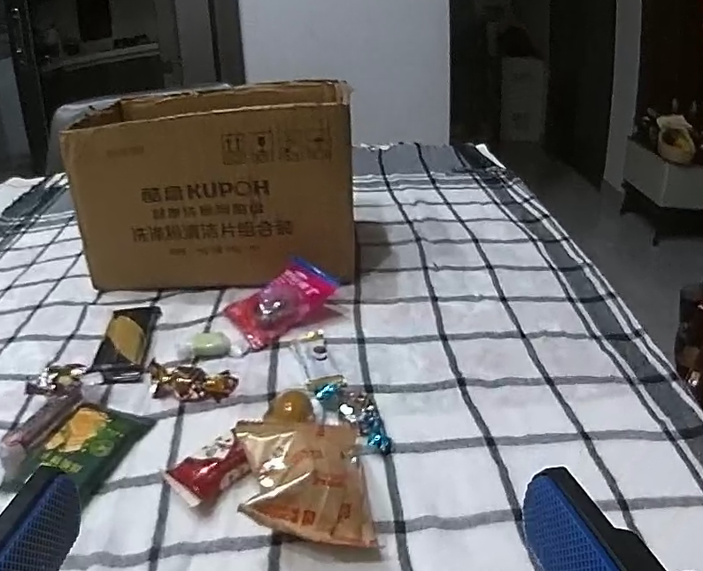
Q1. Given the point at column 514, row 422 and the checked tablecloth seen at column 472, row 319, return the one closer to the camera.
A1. The point at column 514, row 422 is the nearer one.

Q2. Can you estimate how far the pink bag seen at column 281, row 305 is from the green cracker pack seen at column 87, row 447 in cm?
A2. Best guess: 17.4 centimetres.

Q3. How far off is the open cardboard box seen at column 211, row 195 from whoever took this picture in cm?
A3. 41.3 centimetres or so.

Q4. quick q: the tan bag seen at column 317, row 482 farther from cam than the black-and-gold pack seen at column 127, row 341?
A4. nope

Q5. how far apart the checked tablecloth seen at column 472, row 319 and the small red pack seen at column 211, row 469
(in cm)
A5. Around 23.3 centimetres.

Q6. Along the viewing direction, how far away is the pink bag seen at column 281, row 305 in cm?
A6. It's 39.9 centimetres away.

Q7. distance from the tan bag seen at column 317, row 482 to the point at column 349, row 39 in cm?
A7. Just about 145.1 centimetres.

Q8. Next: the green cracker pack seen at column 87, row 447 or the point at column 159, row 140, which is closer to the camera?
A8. the green cracker pack seen at column 87, row 447

